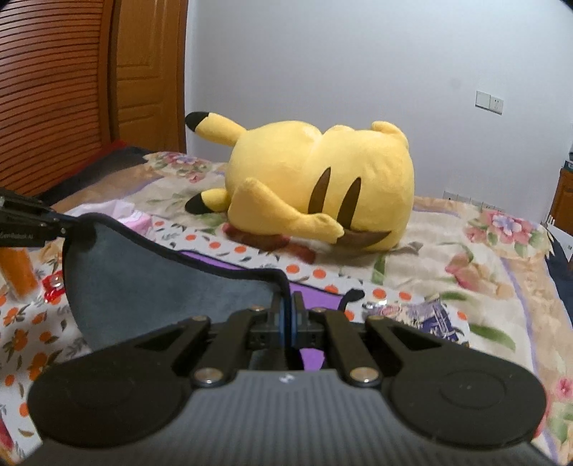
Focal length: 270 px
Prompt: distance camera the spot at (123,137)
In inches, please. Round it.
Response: 52 inches

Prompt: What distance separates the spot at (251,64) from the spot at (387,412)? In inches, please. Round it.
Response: 71 inches

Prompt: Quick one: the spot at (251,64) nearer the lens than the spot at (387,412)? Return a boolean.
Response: false

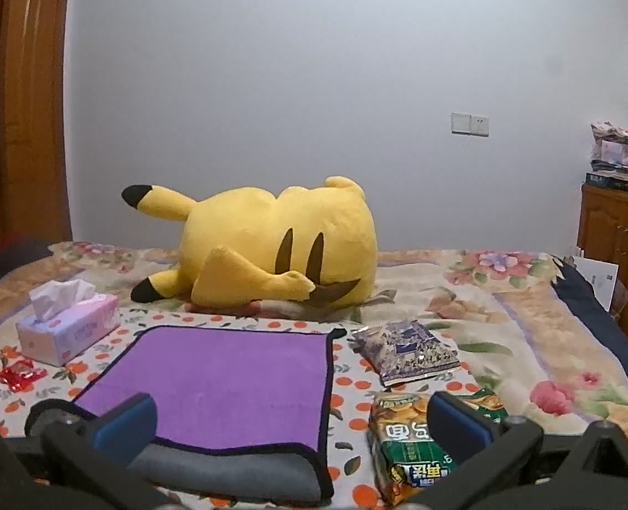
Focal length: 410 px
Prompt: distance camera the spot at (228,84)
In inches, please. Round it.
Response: 68 inches

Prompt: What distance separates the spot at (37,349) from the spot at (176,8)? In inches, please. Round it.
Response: 71 inches

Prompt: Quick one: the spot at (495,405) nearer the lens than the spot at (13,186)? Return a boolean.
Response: true

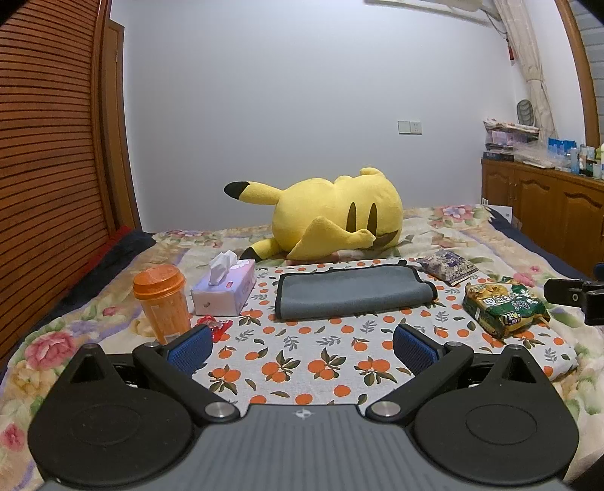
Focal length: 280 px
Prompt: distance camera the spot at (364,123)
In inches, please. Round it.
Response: 65 inches

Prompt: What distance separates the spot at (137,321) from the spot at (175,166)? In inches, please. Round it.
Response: 61 inches

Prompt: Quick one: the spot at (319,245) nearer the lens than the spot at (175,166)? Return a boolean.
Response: true

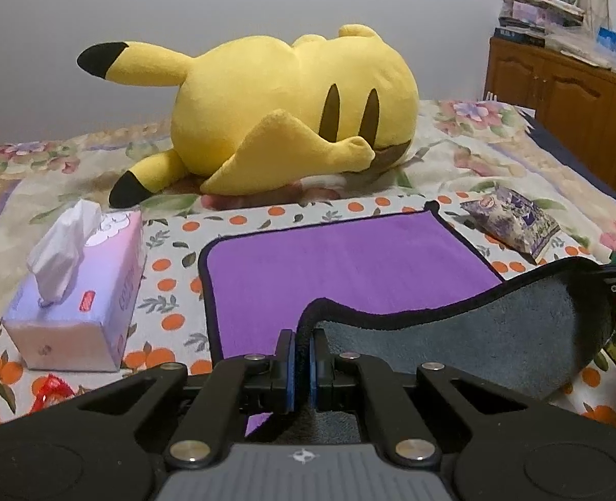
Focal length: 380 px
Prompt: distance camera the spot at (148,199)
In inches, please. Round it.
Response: 21 inches

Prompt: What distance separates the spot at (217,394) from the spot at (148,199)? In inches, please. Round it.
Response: 20 inches

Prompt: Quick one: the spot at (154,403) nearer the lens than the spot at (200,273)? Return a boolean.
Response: true

